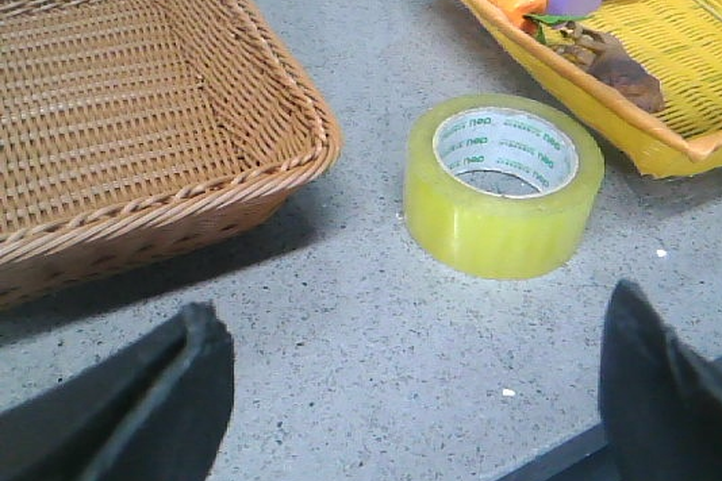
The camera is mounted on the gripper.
**Question:** Tapping the brown wicker basket at (164, 122) on its left edge sends it which way, away from the centre or toward the centre of the image?
[A] away from the centre
[B] toward the centre
**Answer:** [B]

**Question:** Which way must the camera pan, left or right, for the tape at (491, 234) to arrive at the middle of the frame?
[A] right
[B] left
**Answer:** [A]

